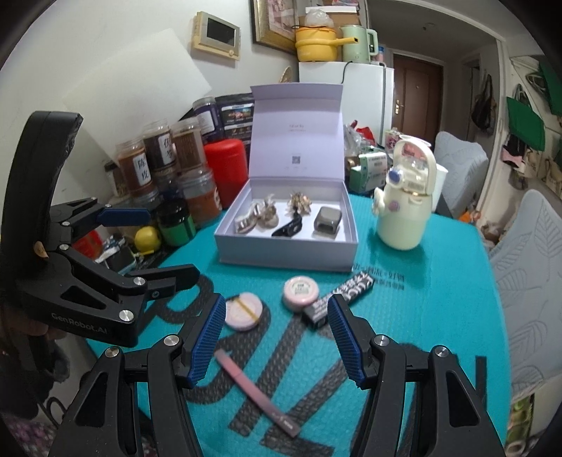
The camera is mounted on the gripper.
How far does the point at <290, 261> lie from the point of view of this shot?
33.2 cm
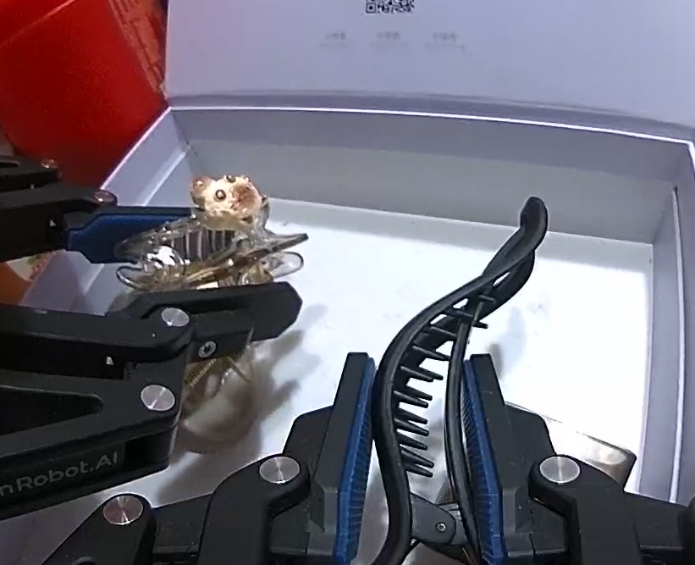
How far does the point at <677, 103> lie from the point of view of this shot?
13.5 cm
